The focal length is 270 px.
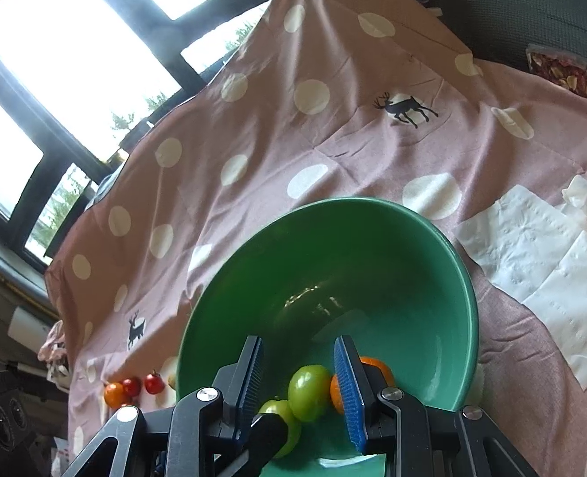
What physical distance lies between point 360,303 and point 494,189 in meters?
0.174

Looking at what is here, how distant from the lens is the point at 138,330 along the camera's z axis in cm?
40.7

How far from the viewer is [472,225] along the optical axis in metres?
0.198

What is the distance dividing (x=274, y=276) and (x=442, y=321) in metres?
0.140

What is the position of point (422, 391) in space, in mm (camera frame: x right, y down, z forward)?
(82, 93, 138)

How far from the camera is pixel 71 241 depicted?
546mm

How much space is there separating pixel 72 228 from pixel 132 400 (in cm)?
49.4

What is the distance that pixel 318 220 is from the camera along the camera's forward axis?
0.677 ft

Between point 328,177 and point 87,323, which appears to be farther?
point 87,323

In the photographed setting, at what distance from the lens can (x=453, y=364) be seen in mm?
122

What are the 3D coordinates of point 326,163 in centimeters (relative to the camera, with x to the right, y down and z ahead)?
(4.6, -10.7, 37.9)

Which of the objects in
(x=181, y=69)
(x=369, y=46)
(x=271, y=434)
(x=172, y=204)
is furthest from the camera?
(x=181, y=69)

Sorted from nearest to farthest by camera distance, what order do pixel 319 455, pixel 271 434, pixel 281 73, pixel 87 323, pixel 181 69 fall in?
pixel 271 434, pixel 319 455, pixel 281 73, pixel 87 323, pixel 181 69

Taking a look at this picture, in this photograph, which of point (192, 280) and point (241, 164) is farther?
point (241, 164)

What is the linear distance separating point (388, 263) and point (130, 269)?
0.575 m

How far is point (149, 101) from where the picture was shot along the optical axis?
103.5 cm

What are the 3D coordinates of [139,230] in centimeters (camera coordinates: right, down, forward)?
(-34.3, -2.7, 54.3)

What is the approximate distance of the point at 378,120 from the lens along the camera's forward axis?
1.262 feet

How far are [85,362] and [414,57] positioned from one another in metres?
0.914

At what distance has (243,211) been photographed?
420mm

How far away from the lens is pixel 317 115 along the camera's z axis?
17.29 inches

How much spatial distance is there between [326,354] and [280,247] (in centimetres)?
9.5

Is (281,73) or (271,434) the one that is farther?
(281,73)
